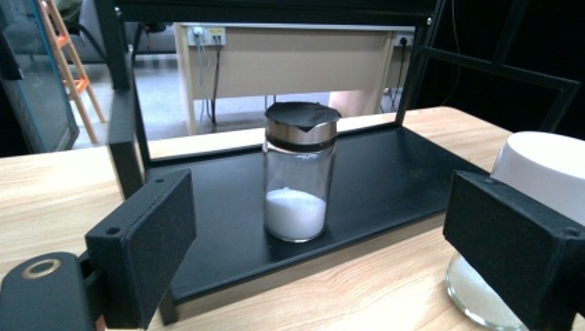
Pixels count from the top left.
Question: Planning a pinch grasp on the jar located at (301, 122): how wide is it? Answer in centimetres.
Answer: About 5.0cm across.

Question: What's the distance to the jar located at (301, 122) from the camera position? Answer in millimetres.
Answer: Depth: 209mm.

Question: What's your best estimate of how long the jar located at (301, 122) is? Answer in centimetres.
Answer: 11.6cm.

